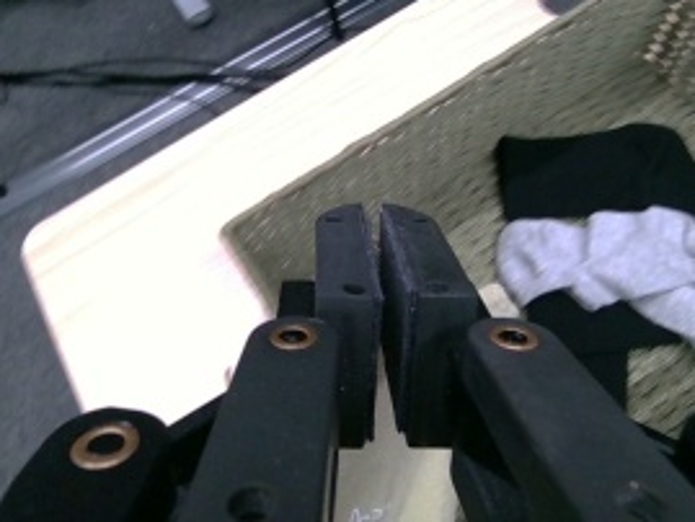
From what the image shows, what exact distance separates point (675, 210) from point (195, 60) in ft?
4.212

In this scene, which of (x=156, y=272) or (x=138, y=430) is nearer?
(x=138, y=430)

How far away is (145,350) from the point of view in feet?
1.457

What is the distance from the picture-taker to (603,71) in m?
0.463

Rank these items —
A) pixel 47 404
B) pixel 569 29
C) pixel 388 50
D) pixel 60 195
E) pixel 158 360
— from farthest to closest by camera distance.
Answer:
pixel 60 195 → pixel 47 404 → pixel 388 50 → pixel 158 360 → pixel 569 29

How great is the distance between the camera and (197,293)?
1.502 ft

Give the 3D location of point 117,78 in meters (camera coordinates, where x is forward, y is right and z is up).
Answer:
(1.433, -0.599, 0.474)

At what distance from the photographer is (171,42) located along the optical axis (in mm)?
1462

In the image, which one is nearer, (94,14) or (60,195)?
(60,195)

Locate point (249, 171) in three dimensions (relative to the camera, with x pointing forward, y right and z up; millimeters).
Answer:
(497, -88, 79)

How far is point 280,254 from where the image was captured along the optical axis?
0.403 meters

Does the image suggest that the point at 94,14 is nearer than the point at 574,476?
No

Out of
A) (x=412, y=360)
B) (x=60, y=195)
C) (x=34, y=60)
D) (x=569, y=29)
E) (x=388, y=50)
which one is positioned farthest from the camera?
(x=34, y=60)

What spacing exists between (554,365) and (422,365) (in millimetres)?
22

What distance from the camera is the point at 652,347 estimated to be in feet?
1.304

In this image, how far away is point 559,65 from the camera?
0.418 meters

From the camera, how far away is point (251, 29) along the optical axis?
56.90 inches

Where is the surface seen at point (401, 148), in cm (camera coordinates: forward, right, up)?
(38.4, 3.7, 7.7)

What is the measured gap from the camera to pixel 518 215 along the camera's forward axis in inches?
17.21

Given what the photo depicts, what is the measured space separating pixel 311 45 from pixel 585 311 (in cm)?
118.6

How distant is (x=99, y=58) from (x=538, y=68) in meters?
1.397

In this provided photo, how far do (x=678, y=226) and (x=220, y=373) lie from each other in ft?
1.175

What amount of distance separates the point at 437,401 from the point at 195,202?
0.435m
